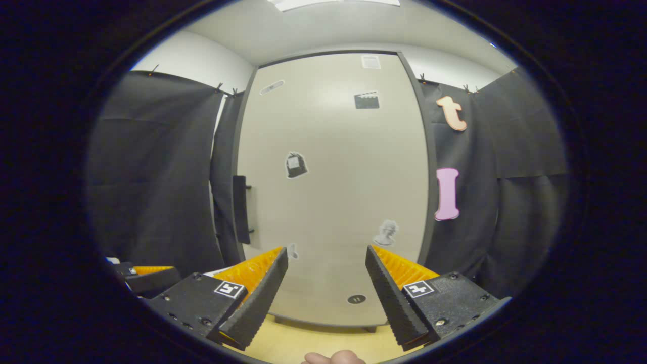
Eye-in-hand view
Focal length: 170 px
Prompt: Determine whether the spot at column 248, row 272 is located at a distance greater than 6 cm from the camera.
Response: yep

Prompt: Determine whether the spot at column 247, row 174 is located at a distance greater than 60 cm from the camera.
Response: nope

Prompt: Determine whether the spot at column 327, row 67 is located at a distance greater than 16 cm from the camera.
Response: yep

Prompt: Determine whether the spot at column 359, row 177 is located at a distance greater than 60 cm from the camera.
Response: nope

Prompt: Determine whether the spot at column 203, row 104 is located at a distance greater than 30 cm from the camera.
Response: yep

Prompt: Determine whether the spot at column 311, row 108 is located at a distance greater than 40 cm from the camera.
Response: nope

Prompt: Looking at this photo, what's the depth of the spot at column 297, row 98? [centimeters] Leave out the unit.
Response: 30.0

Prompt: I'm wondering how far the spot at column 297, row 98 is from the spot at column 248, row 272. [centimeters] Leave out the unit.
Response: 35.4

